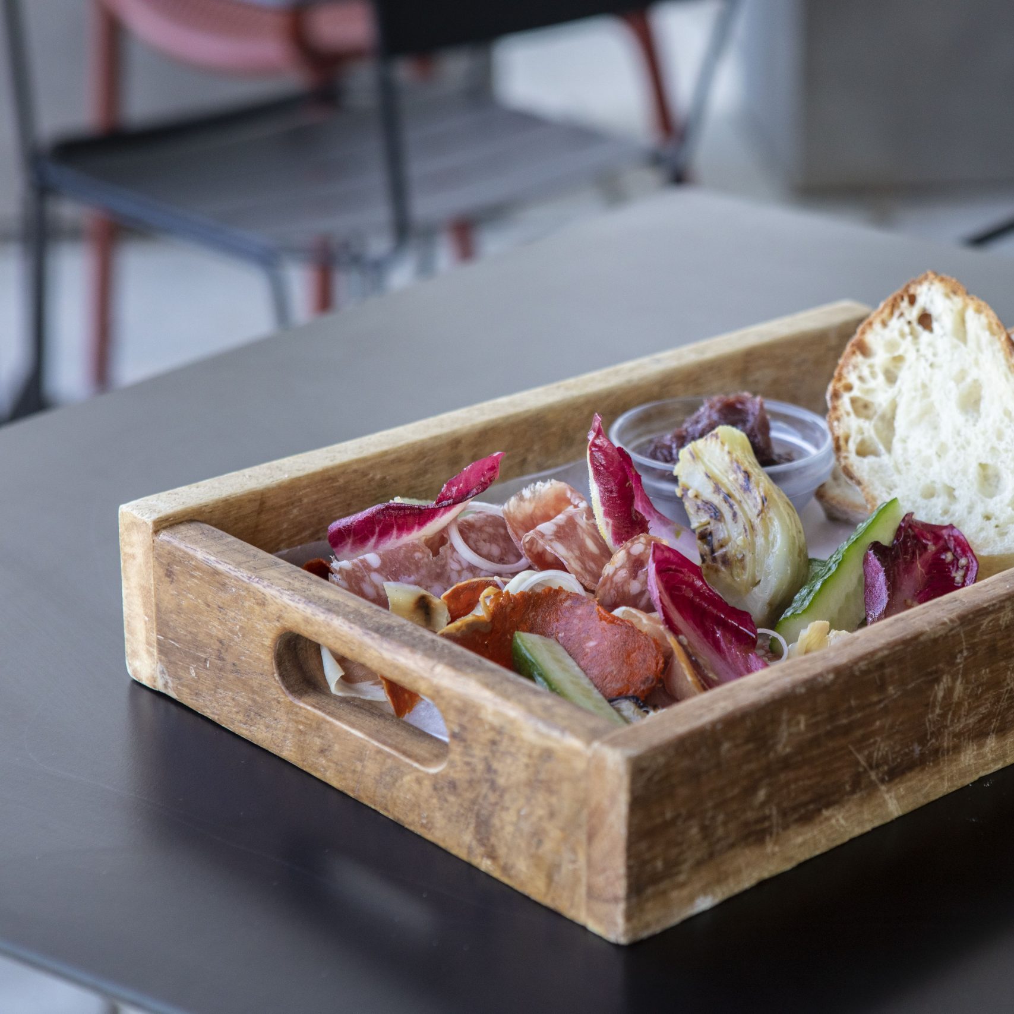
Which one is closer to the lens, the cured meat slice @ 572,631 or the clear plastic container, in this image? cured meat slice
How far does the camera sit from the slice of sourdough bread @ 957,427? (in cm) Digits only. 92.0
distance camera the surface at 992,356
(in cm) Digits only. 91.5
Distance of the surface at 560,325 from the lens? (in cm) Digits only. 122.8
the depth at the surface at 621,700? (in cm) Digits only. 77.9
please estimate depth for the surface at 790,783
(in cm) Digits only. 73.9
